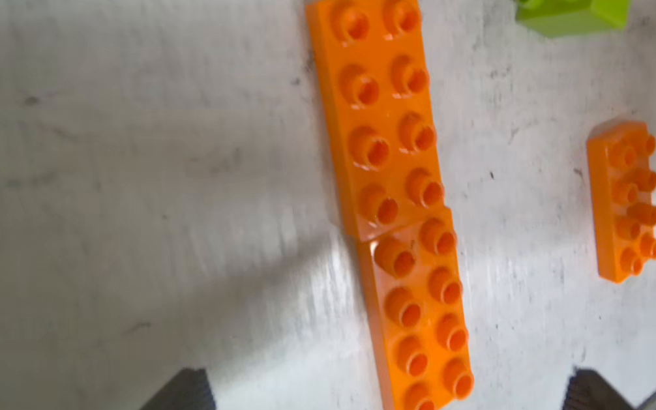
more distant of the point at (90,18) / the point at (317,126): The point at (317,126)
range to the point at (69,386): 11.3 cm
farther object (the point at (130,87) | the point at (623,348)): The point at (623,348)
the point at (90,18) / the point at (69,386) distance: 7.7 cm
